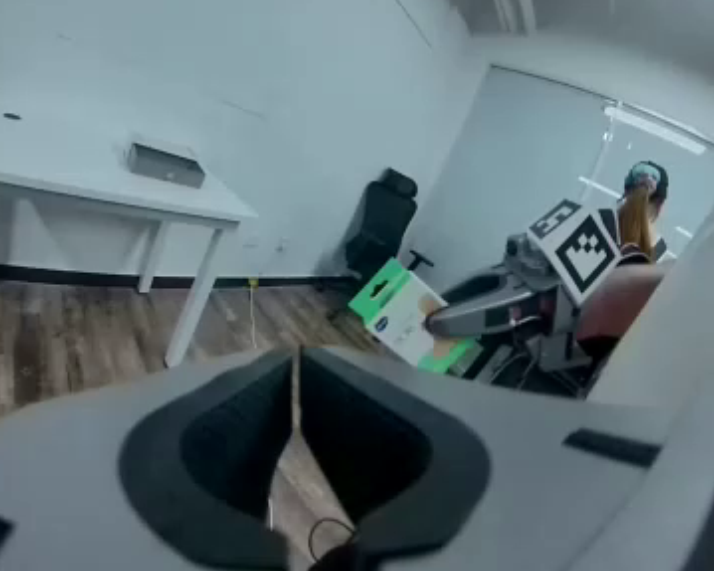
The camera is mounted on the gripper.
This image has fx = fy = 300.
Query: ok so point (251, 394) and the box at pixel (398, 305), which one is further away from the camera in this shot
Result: The box at pixel (398, 305).
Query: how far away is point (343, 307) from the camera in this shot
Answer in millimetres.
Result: 2409 mm.
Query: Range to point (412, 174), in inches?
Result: 102.8 in.
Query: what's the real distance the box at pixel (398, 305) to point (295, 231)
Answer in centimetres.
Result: 175.3 cm.
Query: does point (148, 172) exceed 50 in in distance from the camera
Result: No.
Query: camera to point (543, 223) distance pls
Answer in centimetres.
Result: 28.9 cm.
